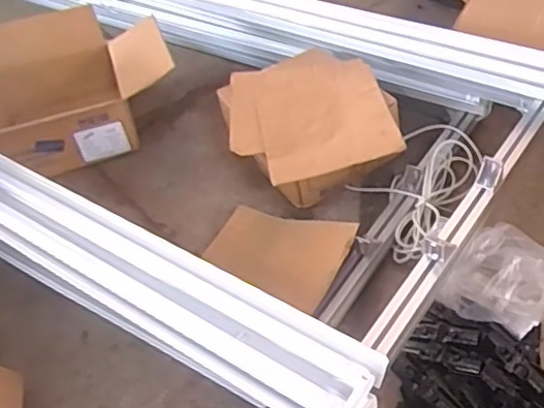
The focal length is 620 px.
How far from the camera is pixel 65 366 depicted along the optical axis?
117.0 centimetres

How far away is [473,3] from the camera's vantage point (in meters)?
1.390

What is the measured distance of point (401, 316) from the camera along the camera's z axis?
2.908 feet

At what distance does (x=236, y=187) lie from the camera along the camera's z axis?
1379 millimetres

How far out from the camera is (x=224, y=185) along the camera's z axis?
1394 millimetres

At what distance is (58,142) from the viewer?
4.938 feet

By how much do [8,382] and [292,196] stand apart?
0.564 m

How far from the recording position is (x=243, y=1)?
181.9 centimetres

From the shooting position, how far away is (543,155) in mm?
1188

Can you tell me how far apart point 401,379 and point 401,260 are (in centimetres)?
24.8

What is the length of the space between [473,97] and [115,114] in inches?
31.69

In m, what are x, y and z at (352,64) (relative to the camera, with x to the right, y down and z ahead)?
(0.179, -0.310, 1.359)

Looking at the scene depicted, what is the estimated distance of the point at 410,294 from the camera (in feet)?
2.955

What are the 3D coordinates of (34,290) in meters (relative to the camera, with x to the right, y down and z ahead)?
(-0.452, 0.164, 1.349)

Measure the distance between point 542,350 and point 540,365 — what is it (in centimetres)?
2.7

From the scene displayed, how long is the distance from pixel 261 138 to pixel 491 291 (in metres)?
0.557

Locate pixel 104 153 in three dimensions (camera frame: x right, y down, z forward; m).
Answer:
(-0.378, -0.123, 1.547)
